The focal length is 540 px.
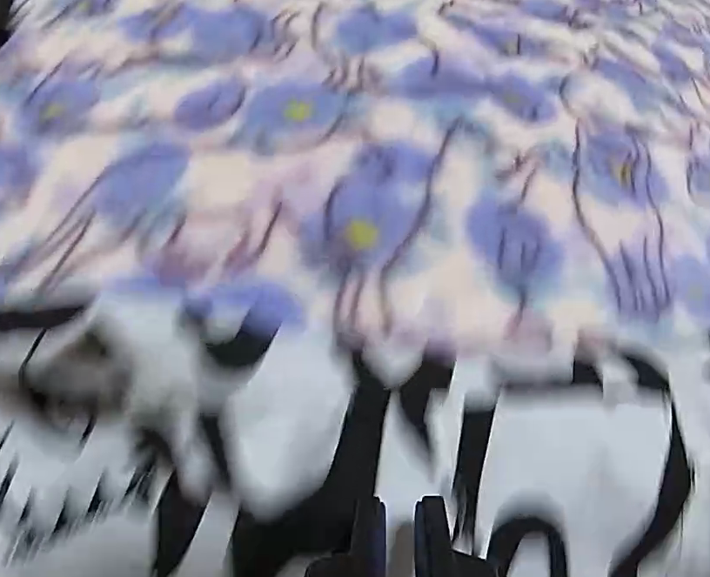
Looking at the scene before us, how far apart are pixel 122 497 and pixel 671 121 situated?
34.2cm

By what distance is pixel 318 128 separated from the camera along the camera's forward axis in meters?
0.225

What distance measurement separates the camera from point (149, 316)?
6.78 inches

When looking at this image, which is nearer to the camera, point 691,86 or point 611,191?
point 611,191

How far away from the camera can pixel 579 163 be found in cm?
23.9

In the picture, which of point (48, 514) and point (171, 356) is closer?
point (48, 514)

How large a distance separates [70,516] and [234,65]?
20.4 cm

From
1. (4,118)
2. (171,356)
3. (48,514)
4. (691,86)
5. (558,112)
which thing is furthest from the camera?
(691,86)

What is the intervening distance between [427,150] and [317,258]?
2.89 inches

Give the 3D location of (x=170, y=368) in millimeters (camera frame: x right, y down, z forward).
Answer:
(-59, 24, 163)

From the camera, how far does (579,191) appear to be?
0.753ft

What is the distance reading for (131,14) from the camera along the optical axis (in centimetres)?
25.5

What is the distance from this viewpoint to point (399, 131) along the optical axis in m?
0.229

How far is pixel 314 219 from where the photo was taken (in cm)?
20.2

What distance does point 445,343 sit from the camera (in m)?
0.183

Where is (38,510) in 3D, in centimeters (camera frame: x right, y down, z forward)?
(-9.9, 6.3, 13.3)

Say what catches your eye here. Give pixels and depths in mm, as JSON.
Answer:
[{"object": "bed", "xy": [351, 50], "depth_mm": 256}]

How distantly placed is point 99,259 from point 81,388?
0.050 metres
